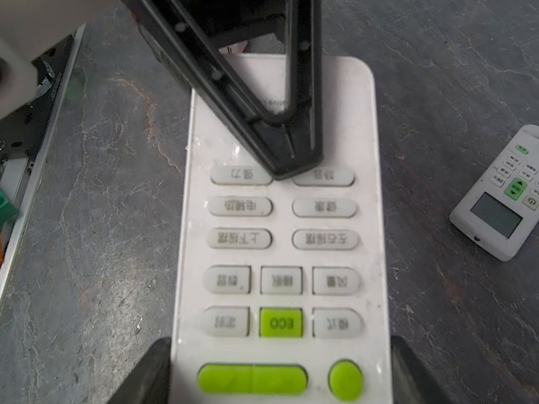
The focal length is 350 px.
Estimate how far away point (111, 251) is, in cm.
31.2
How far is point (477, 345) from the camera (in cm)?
26.1
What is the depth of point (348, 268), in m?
0.09
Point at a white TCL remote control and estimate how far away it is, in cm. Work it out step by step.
Position in the image: (279, 399)
Edges: (178, 272), (385, 272)
Apparent size = 385 − 178 = 207 px
True size ≈ 5.4 cm
Depth = focal length × true size / apparent size = 350 × 5.4 / 207 = 9.1 cm
